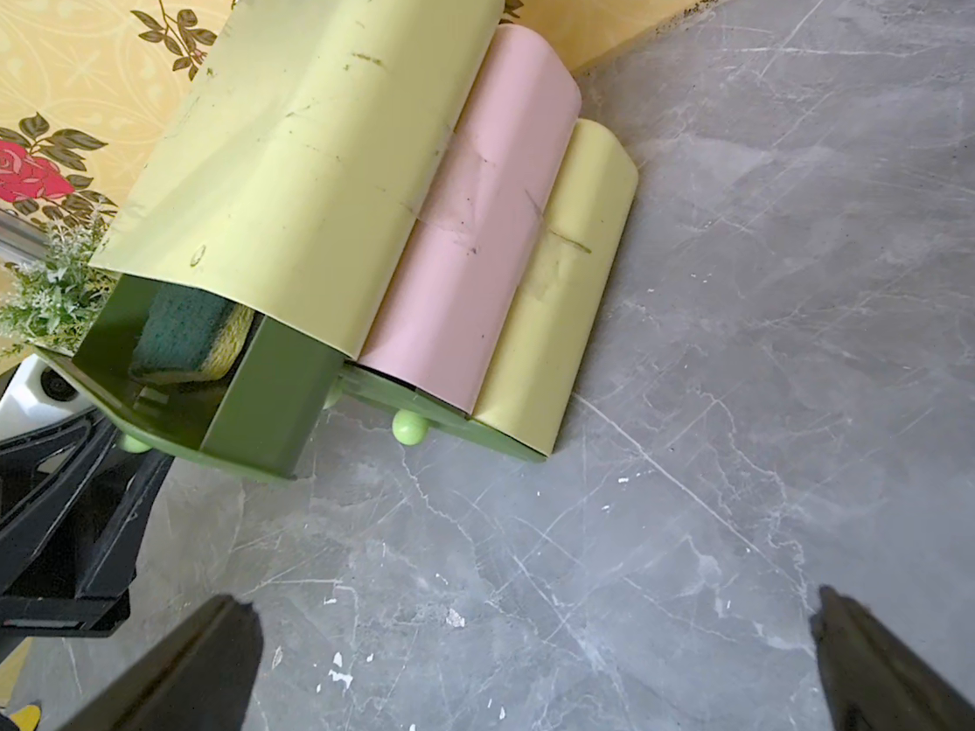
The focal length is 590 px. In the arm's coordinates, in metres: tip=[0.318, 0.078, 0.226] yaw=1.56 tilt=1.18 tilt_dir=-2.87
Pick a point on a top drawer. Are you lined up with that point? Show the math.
Top drawer: pixel (261, 416)
Spot straight below the gripper: (823, 707)
Error right in the image ≈ -0.135 m
Error up in the image ≈ 0.079 m
Image right, in the arm's axes = (cos(yaw), sin(yaw)) = (cos(1.56), sin(1.56)) = (0.011, 1.000)
Image up, in the arm's axes = (-sin(yaw), cos(yaw)) = (-1.000, 0.011)
Move = error right * image right + error up * image up = -0.135 * (0.011, 1.000) + 0.079 * (-1.000, 0.011) = (-0.080, -0.134) m
New position = tip + move = (0.318, 0.078) + (-0.080, -0.134) = (0.238, -0.056) m
Distance to move = sqrt((-0.080)^2 + (-0.134)^2) = 0.156 m
Lined up (within 0.02 m)? 0.156 >= 0.02, so no
